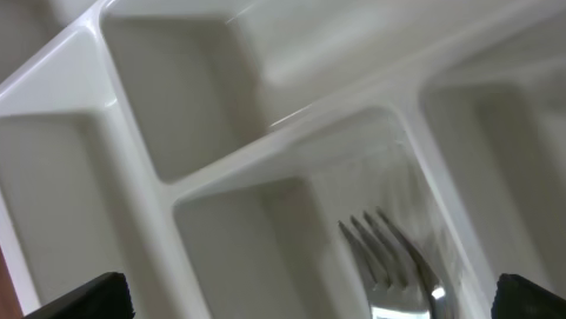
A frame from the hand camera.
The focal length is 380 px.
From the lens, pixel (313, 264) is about 179 millimeters away.
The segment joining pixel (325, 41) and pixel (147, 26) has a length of 80 millimeters.
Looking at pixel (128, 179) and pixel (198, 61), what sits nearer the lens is pixel (198, 61).
